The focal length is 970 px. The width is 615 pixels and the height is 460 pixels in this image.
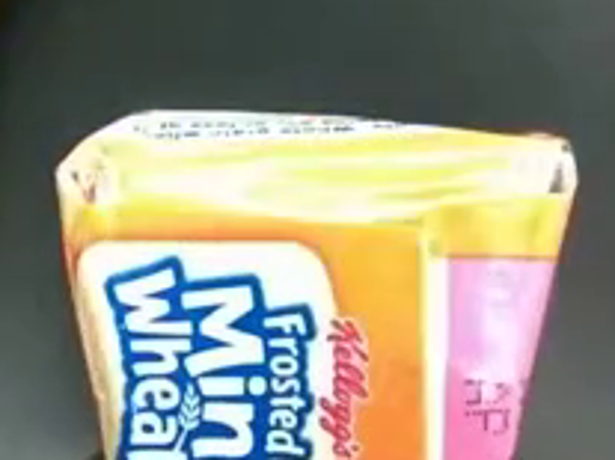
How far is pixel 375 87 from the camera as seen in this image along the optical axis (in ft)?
1.059

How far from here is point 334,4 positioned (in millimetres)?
325

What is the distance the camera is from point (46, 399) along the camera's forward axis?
0.297 m

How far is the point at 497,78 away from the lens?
328 millimetres

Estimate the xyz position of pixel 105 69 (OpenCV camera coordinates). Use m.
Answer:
(-0.066, -0.052, 0.315)

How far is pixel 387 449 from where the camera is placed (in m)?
0.075

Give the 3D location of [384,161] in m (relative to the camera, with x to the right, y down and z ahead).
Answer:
(0.006, -0.005, 0.075)

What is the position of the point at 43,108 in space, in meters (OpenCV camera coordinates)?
(-0.086, -0.039, 0.311)

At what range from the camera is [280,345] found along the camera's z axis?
0.074 meters

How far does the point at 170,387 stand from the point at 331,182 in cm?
2.0

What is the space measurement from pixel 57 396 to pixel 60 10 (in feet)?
0.411

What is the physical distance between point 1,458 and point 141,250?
9.69 inches

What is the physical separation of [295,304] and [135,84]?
25.3 cm

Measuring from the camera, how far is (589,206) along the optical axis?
0.325 meters

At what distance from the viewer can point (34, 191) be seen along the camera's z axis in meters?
0.307

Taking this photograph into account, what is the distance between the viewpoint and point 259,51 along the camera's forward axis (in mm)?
320

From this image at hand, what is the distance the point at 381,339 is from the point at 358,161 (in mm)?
14
